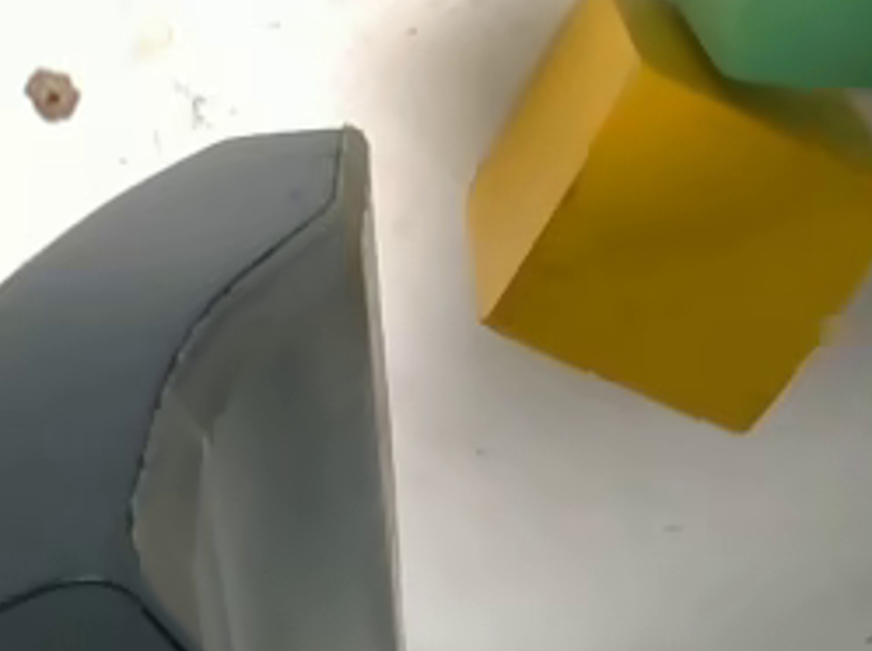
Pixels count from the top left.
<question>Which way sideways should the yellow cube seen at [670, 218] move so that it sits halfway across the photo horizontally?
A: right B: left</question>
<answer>B</answer>
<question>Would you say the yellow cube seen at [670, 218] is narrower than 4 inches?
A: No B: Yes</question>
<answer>B</answer>
